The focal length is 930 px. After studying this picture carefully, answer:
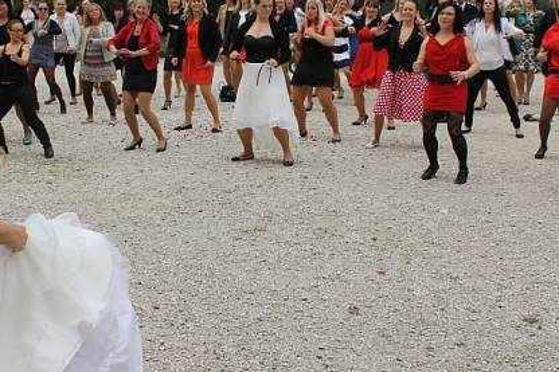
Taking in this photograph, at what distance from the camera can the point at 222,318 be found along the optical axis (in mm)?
5997

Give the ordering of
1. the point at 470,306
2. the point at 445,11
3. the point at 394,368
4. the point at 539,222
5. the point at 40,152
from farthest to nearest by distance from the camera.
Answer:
the point at 40,152
the point at 445,11
the point at 539,222
the point at 470,306
the point at 394,368

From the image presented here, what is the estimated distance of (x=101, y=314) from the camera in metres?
3.29

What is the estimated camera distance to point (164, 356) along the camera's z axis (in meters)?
5.39

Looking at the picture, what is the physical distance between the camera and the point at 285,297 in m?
6.42

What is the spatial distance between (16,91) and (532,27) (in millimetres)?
8465

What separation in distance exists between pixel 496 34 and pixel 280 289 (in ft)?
25.8

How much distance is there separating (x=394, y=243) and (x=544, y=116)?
464 centimetres

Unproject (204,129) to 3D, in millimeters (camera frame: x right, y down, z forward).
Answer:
(-1106, -837, 13783)

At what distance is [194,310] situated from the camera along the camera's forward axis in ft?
20.2

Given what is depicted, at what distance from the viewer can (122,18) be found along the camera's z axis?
1621 cm

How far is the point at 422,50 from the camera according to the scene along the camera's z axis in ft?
33.8

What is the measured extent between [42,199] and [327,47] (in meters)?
4.57

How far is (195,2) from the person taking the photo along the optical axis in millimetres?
13117

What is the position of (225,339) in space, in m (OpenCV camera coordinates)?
(-0.33, 0.92, 5.66)

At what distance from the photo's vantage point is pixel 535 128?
13961 millimetres

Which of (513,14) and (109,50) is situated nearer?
(109,50)

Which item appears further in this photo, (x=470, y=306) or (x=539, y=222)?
(x=539, y=222)

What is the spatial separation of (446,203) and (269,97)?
8.83ft

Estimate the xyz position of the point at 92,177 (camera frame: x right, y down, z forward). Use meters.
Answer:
(-2.11, -0.09, 10.46)

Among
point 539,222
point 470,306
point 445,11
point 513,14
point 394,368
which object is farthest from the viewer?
point 513,14

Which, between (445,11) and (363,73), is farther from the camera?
(363,73)

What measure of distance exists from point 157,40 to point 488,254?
6059 millimetres
